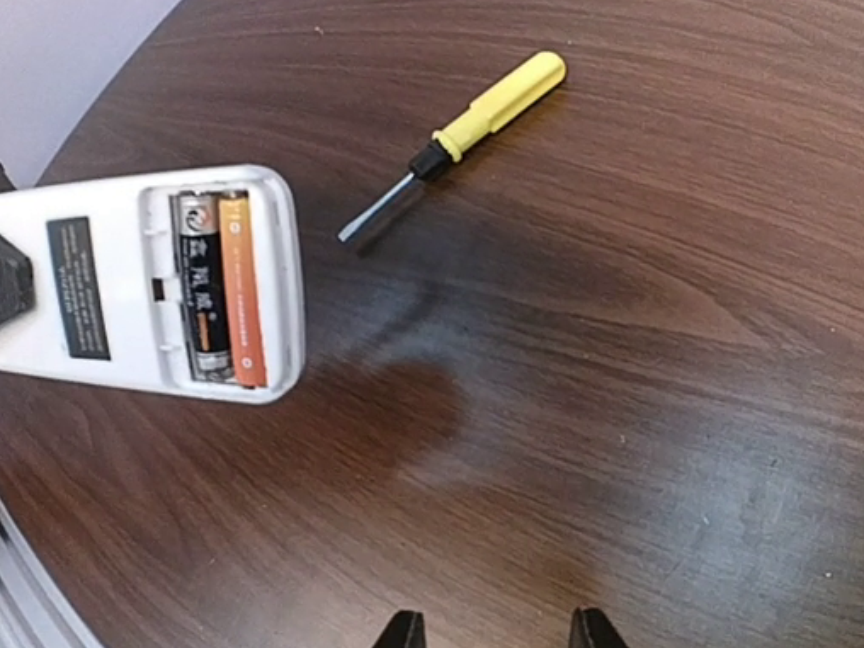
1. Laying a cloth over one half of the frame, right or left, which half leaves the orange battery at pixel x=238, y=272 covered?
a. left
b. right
a
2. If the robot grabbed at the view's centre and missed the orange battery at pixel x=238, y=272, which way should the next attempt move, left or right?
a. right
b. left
b
